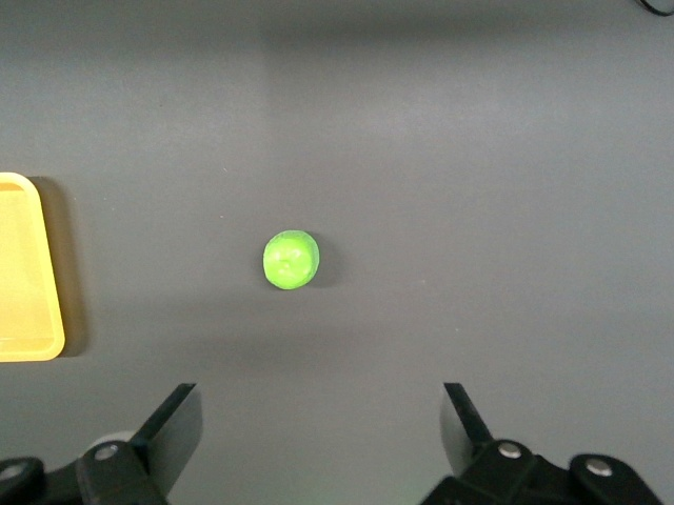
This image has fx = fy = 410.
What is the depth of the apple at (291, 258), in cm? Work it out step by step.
Actual size ≈ 7.5 cm
Edges: (291, 230), (291, 289)
Size in the image = 289 - 230 = 59 px
Depth = focal length * actual size / size in the image = 410 * 7.5 / 59 = 52.1 cm
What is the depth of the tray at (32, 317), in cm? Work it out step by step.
Actual size ≈ 25.5 cm
Edges: (33, 183), (33, 361)
Size in the image = 361 - 183 = 178 px
Depth = focal length * actual size / size in the image = 410 * 25.5 / 178 = 58.7 cm
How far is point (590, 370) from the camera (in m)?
0.59
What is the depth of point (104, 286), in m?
0.58
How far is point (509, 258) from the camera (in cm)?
55.9
